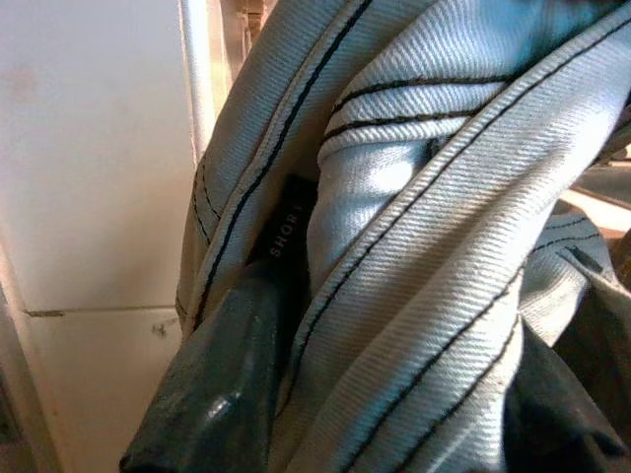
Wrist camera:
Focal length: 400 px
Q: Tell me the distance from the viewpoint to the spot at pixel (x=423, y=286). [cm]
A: 6.4 centimetres
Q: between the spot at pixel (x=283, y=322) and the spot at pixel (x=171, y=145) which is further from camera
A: the spot at pixel (x=171, y=145)
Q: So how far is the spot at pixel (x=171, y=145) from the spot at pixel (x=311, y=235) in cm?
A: 19.5 centimetres
